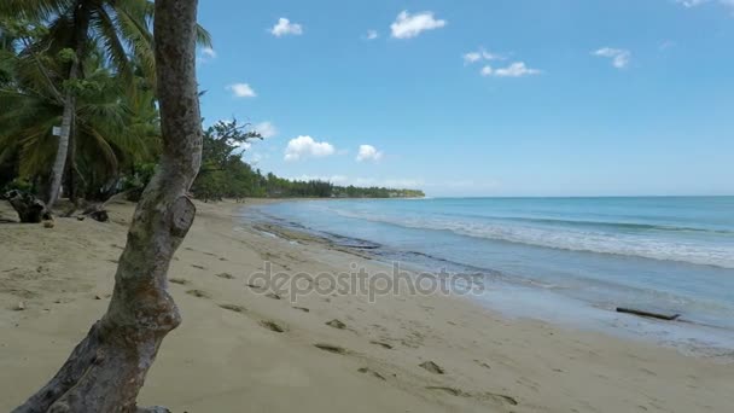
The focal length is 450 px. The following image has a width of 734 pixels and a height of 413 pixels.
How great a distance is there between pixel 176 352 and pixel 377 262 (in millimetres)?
9127

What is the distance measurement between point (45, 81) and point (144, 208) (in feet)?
41.9

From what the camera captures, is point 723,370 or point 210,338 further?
point 723,370

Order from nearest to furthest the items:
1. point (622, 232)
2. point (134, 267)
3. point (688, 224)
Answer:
point (134, 267) → point (622, 232) → point (688, 224)

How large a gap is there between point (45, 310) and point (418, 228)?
22402mm

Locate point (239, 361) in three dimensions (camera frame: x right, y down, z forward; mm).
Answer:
(-893, 1088, 3188)

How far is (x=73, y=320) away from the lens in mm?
3584

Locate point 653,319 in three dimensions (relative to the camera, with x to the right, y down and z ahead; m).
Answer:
(4.74, 1.87, 7.52)

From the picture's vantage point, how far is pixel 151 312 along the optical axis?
5.83ft

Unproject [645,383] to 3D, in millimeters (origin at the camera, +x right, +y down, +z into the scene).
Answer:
(2865, 1821, 4680)

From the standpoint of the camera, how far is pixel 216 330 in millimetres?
3785

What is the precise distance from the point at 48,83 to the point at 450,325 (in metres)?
11.2

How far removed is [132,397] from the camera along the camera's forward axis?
1.79m

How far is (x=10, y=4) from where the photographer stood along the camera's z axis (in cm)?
975

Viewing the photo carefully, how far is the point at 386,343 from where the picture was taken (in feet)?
15.1

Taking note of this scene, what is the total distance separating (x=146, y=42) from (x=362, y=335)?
401 inches

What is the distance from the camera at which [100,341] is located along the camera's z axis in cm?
178

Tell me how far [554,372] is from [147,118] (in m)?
22.6

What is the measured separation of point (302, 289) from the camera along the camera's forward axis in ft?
22.8

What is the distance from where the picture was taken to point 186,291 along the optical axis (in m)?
5.10

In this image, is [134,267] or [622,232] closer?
[134,267]

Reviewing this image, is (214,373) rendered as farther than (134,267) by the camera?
Yes

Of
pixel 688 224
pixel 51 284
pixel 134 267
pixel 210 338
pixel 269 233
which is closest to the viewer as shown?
pixel 134 267
